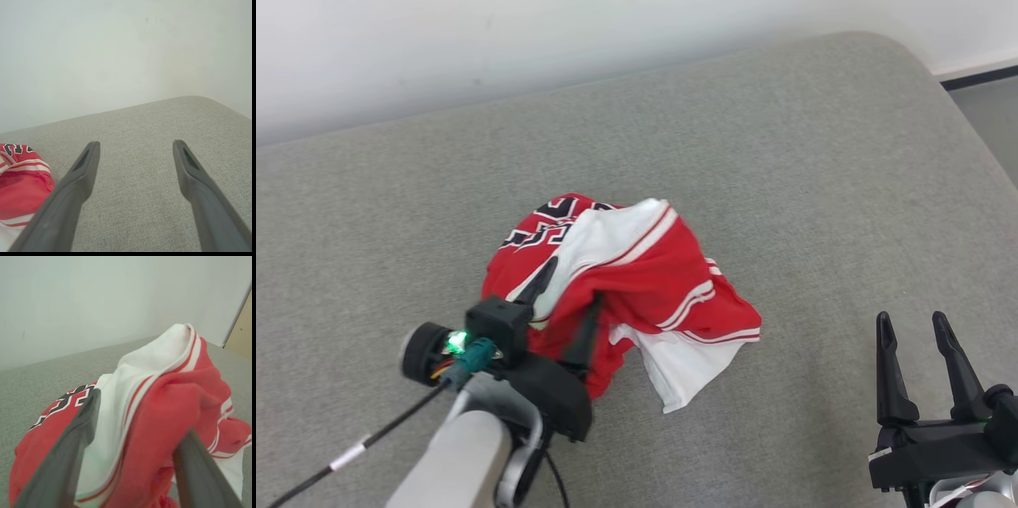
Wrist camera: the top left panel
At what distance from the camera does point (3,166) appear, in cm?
19.1 cm.
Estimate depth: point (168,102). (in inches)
19.0 in.
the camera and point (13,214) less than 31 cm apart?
Yes.
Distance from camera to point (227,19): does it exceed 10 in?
Yes.
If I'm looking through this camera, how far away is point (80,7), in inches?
20.5 in.
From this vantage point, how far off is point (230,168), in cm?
23.1 cm.
